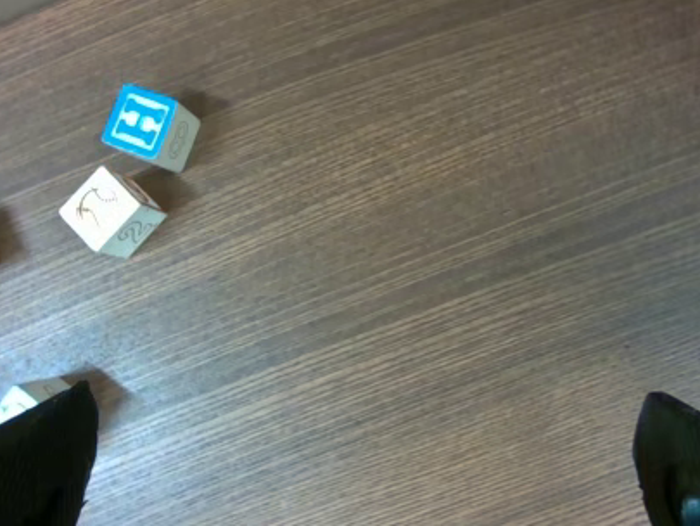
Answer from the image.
[request] What's the forward offset of the white cube seen at (108, 211) from the fingertips along the tool axis, in centimeters? Number only.
[reply] 16.4
[request] What lateral offset separates the white cube seen at (108, 211) from the gripper's fingertips, in centimeters?
[reply] left: 12.1
